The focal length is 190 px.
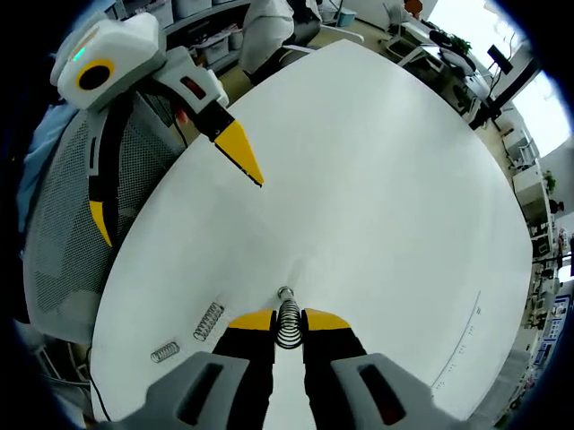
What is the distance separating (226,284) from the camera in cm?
19.1

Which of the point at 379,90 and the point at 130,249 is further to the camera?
the point at 379,90

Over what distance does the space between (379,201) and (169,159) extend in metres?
0.296

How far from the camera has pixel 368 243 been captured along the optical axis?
0.213 m

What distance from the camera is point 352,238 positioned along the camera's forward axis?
0.213 metres

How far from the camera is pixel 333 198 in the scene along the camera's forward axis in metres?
0.221

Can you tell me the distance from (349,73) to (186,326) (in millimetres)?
506

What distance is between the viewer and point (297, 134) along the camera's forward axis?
0.777 feet

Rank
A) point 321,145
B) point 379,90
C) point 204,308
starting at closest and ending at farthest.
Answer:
point 204,308
point 321,145
point 379,90

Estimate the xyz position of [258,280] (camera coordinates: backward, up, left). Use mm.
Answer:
(-195, -63, 34)

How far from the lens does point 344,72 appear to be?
284mm

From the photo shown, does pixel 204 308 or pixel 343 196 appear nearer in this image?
pixel 204 308

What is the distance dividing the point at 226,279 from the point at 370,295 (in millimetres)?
168

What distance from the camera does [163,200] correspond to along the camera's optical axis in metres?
0.204

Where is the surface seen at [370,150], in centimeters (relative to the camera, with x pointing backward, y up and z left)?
(-24.2, 10.4, -11.6)

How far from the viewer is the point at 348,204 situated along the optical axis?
0.221 meters

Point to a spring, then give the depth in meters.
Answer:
(288, 327), 0.099 meters

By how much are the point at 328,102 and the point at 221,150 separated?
0.232m
